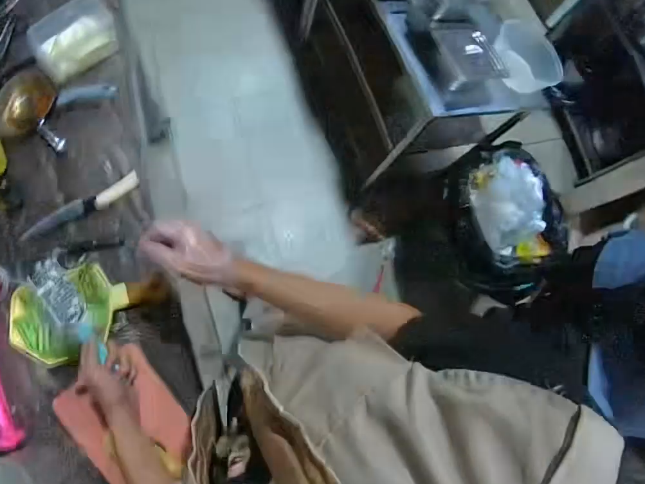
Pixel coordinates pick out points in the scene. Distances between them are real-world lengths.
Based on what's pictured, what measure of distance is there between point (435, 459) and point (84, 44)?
38.49 inches

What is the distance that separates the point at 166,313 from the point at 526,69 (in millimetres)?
1162

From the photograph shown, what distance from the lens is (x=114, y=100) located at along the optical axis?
71.2 cm

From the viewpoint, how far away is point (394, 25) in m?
0.909

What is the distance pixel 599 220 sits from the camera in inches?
75.30

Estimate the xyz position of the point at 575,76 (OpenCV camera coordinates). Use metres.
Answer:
(1.385, -0.882, 1.668)

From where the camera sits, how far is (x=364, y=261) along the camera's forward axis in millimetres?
1631

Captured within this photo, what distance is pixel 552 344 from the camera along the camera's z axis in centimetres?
136.3

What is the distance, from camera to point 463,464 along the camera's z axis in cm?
16.0

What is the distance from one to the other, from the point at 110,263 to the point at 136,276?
5.8cm

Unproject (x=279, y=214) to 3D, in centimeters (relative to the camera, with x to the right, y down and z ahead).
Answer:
(-16.0, -10.3, 147.9)

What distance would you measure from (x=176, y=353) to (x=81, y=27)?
782 mm

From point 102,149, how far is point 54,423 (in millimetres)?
559

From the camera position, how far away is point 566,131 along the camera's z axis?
1934 millimetres

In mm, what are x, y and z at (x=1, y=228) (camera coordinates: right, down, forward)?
(-653, -35, 615)

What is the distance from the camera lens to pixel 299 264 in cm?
144.0

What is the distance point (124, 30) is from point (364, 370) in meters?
0.924

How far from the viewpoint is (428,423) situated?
0.187 m
